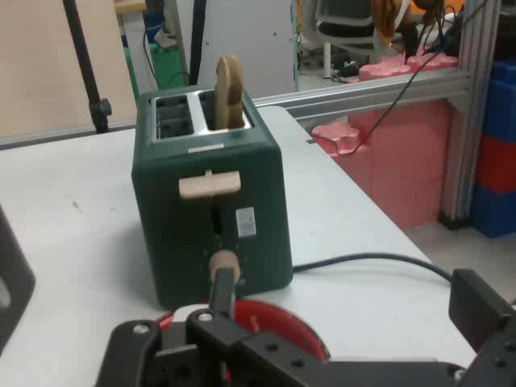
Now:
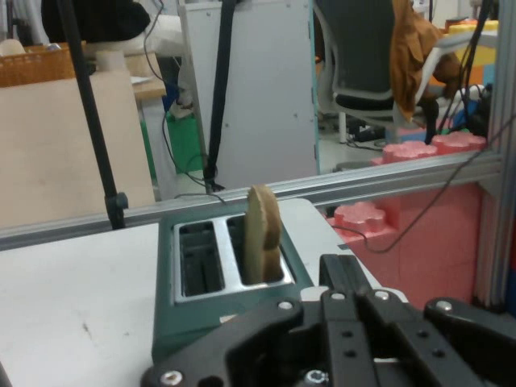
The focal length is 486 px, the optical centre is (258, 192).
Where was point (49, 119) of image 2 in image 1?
[32, 31]
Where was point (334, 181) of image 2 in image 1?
[311, 96]
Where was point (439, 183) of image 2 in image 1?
[411, 99]
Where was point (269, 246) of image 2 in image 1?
[233, 102]
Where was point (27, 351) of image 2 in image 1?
[23, 223]
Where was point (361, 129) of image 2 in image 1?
[346, 64]
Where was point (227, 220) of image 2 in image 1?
[199, 94]
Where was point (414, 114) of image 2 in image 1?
[394, 40]
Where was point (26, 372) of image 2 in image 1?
[23, 238]
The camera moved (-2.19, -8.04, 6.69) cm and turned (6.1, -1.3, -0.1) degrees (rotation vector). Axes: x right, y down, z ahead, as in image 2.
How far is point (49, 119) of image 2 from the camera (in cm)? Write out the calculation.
Match in image 1: (32, 31)
Lens distortion: small
With the camera's turn undone = (32, 31) rotated by (-6.1, 1.3, 0.1) degrees = (52, 88)
Disparity in y = 88 - 119 = -31 px
Pixels from centre = 88 - 192 = -104 px
Depth = (focal length * move down - pixels from centre * move ahead) / disparity = (486 * (-8.04) - (-104) * 6.69) / (-31) = (-3907.44 - (-695.76)) / (-31) = -3211.68 / (-31) = 103.6 cm
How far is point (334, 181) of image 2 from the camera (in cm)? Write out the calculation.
Match in image 1: (311, 96)
Lens distortion: small
With the camera's turn undone = (311, 96) rotated by (-6.1, 1.3, 0.1) degrees = (321, 149)
Disparity in y = 149 - 181 = -32 px
Pixels from centre = 149 - 192 = -43 px
Depth = (focal length * move down - pixels from centre * move ahead) / disparity = (486 * (-8.04) - (-43) * 6.69) / (-32) = (-3907.44 - (-287.67)) / (-32) = -3619.77 / (-32) = 113.1 cm
